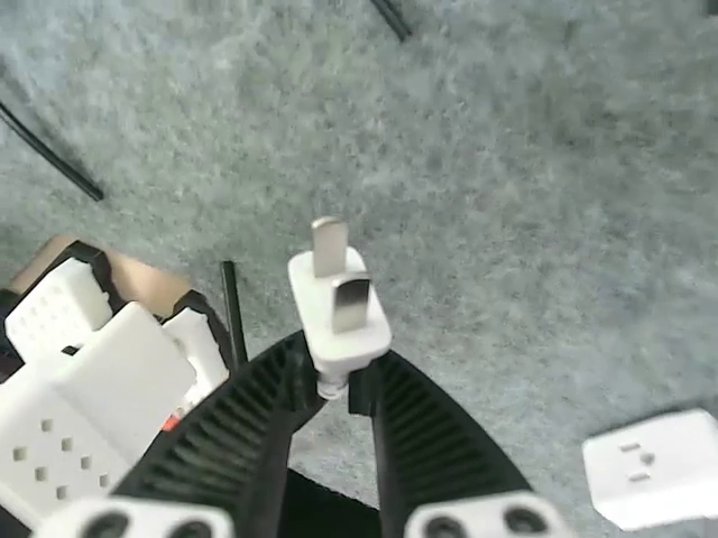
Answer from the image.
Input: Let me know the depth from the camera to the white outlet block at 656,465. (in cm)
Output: Maybe 18.2 cm.
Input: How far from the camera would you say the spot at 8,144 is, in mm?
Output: I'd estimate 196 mm.
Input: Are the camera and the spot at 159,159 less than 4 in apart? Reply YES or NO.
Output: NO
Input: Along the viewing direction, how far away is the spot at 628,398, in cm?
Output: 19.7 cm, roughly.
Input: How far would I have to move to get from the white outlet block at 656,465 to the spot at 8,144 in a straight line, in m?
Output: approx 0.271 m
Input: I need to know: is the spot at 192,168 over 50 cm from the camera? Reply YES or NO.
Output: NO
